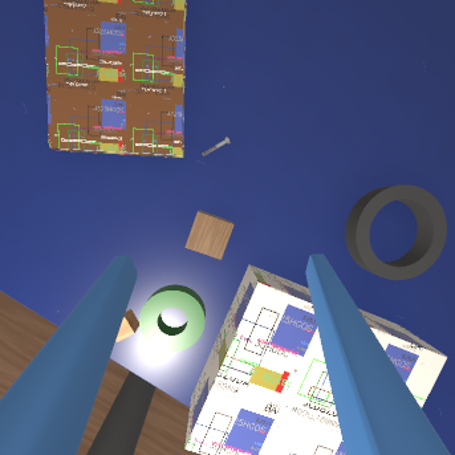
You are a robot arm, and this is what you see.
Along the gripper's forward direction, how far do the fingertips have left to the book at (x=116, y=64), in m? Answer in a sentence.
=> For the fingertips to be even with the book at (x=116, y=64), the arm must advance 0.218 m.
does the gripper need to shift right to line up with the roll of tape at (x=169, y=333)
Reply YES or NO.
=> NO.
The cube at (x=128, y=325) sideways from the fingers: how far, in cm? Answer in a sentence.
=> Centering the tool tip on the cube at (x=128, y=325) calls for a sideways translation of 10.9 cm to the left.
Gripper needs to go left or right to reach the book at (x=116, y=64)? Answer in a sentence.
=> For alignment with the book at (x=116, y=64), the direction of travel is left.
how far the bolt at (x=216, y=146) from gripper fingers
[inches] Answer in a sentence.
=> Measured from the fingertips, the bolt at (x=216, y=146) is 7.7 in away.
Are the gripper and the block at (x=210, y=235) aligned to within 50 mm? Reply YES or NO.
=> NO.
